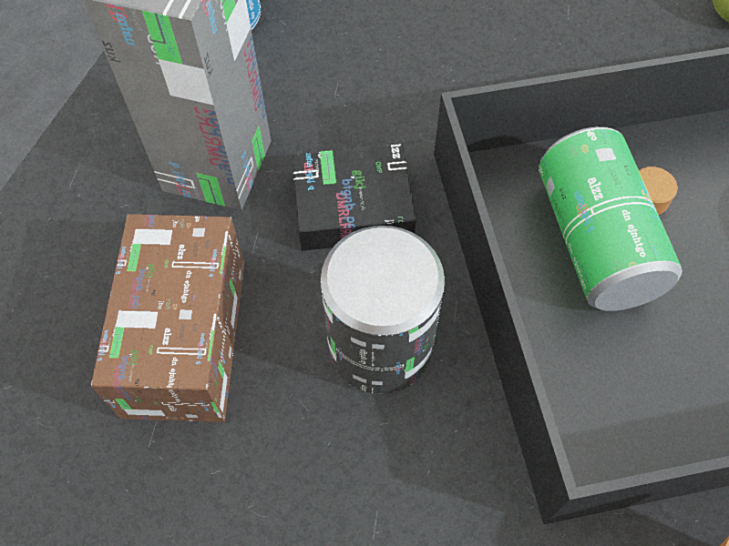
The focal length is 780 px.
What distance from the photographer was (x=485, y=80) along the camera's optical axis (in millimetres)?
679

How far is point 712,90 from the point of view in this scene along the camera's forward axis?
2.068 ft

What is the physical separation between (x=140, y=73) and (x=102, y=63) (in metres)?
0.221

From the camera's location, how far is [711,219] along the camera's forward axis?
0.607 m

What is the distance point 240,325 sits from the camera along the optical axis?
0.571 meters

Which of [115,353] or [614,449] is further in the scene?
[614,449]

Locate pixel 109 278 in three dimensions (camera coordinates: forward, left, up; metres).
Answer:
(0.590, 0.192, -0.004)

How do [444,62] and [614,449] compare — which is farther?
[444,62]

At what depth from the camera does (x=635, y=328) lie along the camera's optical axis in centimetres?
56.5

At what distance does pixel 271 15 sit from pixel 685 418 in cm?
48.9

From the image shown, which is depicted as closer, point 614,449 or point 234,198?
point 614,449

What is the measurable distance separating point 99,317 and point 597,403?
0.361 meters

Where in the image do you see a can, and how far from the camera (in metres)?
(381, 307), 0.455 metres

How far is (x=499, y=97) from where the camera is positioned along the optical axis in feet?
1.919

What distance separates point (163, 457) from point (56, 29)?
1584 millimetres

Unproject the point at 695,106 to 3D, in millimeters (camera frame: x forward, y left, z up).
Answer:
(645, -273, 138)

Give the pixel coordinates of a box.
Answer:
[351, 193]

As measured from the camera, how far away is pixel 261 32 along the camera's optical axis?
708 mm

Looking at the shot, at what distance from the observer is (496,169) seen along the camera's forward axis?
631mm
